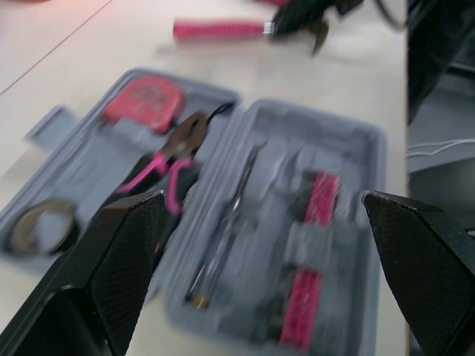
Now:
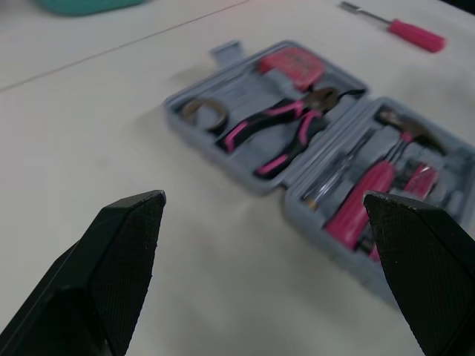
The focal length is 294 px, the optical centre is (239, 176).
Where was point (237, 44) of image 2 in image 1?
[62, 110]
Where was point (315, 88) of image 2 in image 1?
[179, 121]
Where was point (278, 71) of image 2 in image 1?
[127, 120]
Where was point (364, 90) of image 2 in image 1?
[234, 101]
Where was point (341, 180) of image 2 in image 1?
[232, 239]
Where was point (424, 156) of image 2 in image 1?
[318, 163]
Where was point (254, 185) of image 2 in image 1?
hidden
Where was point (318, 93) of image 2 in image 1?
[182, 128]
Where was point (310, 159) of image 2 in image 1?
[186, 235]
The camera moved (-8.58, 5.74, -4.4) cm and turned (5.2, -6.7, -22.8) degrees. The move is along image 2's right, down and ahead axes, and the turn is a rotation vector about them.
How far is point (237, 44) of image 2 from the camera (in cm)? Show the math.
Same point in image 1: (62, 110)
Lens distortion: small
Corrected for the turn = (62, 110) rotated by (-5.2, 6.7, 22.8) degrees = (139, 88)
Shift in x = 139 - 237 = -98 px
Pixels from centre = 139 - 239 = -100 px
Depth = (focal length × move right - pixels from centre × move ahead) / shift = (294 × (-8.58) - (-100) × (-4.4)) / (-98) = (-2522.52 - 440) / (-98) = -2962.52 / (-98) = 30.2 cm
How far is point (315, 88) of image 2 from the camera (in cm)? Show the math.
Same point in image 1: (179, 121)
Lens distortion: small
Corrected for the turn = (179, 121) rotated by (-5.2, 6.7, 22.8) degrees = (234, 136)
Shift in x = 234 - 315 = -81 px
Pixels from centre = 234 - 239 = -5 px
Depth = (focal length × move right - pixels from centre × move ahead) / shift = (294 × (-8.58) - (-5) × (-4.4)) / (-81) = (-2522.52 - 22) / (-81) = -2544.52 / (-81) = 31.4 cm
